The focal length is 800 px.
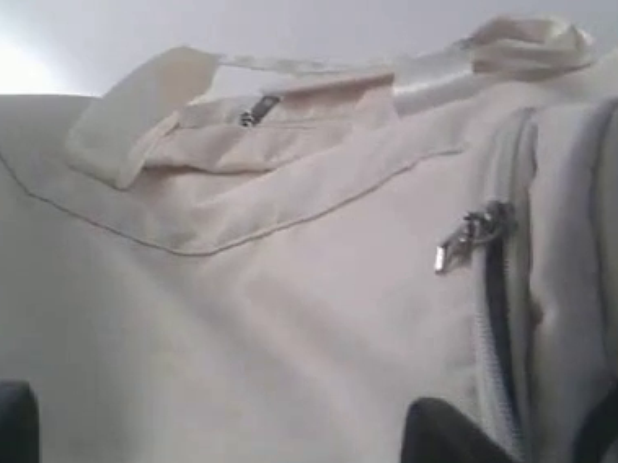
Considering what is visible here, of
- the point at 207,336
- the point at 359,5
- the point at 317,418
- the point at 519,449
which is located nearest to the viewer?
the point at 519,449

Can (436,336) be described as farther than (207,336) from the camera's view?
No

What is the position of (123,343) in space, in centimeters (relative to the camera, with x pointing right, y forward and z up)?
(-8.5, 36.0, -5.1)

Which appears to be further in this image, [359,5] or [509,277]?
[359,5]

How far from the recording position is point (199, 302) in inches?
14.91

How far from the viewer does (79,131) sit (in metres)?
0.464

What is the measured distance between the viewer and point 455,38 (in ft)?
1.717

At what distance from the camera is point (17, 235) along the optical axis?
0.404 meters

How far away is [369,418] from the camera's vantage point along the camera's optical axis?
10.56 inches

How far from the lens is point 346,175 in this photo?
0.359 m

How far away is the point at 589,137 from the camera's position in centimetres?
24.4

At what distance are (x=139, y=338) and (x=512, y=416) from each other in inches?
7.41

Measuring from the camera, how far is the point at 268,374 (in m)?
0.323

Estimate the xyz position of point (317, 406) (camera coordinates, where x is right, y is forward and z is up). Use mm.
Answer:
(3, 294, -64)

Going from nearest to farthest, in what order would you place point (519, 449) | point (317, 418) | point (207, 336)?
point (519, 449)
point (317, 418)
point (207, 336)

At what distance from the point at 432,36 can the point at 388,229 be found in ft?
0.845

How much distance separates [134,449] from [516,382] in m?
0.158

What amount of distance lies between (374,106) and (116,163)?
152 mm

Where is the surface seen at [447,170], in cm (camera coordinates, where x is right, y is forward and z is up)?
(4.9, 29.6, 2.2)

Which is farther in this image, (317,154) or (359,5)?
(359,5)

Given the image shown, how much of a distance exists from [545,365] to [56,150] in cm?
32.5

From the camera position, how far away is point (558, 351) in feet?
0.771

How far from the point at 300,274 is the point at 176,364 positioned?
67 millimetres
